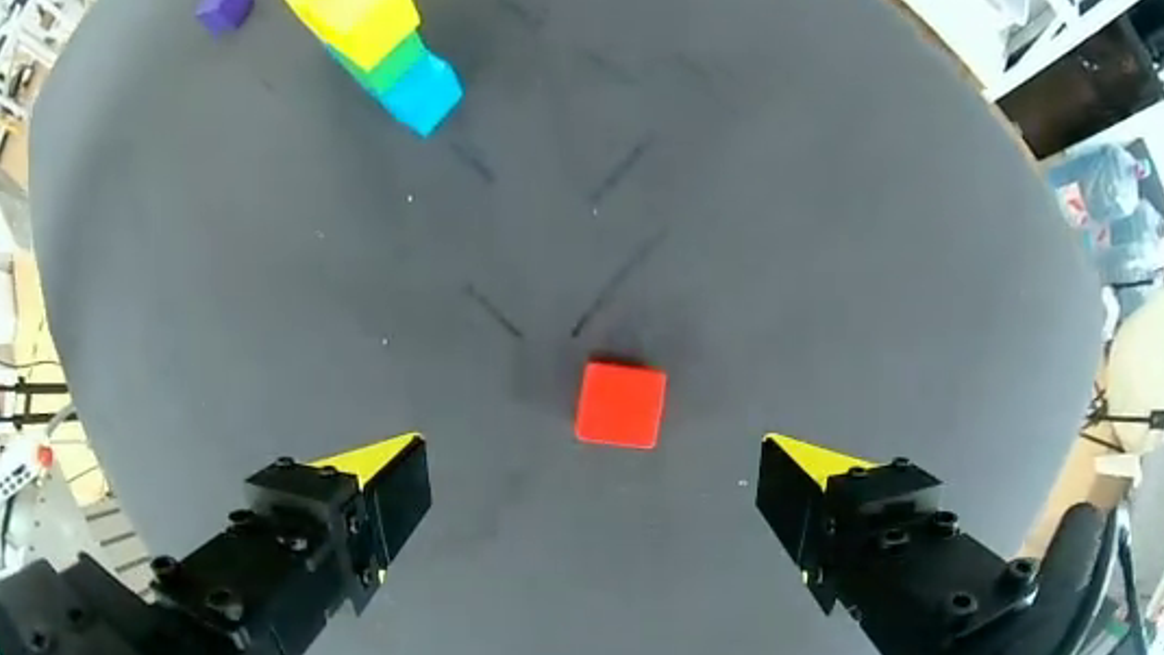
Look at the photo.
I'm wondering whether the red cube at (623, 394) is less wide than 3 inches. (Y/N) Y
